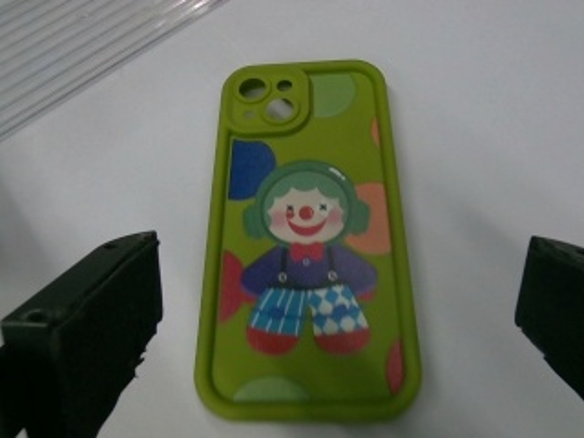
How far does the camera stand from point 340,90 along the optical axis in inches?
7.06

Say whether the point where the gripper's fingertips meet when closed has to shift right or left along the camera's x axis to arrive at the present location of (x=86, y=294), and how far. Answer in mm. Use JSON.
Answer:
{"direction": "left", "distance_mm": 45}

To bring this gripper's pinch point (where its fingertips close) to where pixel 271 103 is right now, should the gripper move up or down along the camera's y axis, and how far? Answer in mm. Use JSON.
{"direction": "up", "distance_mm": 59}

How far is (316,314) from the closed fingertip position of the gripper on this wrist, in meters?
0.04

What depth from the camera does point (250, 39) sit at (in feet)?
0.71

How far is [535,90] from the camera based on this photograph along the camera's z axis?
0.18 meters

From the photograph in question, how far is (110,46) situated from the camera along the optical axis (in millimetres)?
225

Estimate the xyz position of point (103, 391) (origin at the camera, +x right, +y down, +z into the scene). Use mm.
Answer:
(-32, 29, 67)

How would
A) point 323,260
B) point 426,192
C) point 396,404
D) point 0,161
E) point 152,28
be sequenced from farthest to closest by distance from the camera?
point 152,28 → point 0,161 → point 426,192 → point 323,260 → point 396,404

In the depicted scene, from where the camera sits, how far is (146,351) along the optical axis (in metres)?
0.15

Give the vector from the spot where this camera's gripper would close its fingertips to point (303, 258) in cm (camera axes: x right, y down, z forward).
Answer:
(-0.6, 0.8, 3.6)

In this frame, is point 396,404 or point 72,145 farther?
point 72,145

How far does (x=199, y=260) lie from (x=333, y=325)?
0.208 feet

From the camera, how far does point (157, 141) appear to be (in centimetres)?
19.4

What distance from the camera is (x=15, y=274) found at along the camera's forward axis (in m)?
0.17

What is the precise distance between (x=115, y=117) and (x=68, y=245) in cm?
7.0

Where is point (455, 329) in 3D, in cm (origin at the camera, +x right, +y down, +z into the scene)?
(6.0, 4.0, 14.3)

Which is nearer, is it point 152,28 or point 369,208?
point 369,208

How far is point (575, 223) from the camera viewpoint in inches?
6.07

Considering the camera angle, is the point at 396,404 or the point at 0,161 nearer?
the point at 396,404

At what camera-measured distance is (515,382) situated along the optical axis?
0.13m

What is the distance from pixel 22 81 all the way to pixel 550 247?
0.851 feet

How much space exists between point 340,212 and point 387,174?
2.6 centimetres

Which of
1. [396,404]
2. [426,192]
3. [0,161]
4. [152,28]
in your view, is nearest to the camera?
[396,404]

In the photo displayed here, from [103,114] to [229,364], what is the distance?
0.15m

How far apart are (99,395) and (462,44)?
0.698 feet

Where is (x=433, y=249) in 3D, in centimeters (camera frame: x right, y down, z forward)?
(5.6, 1.2, 15.7)
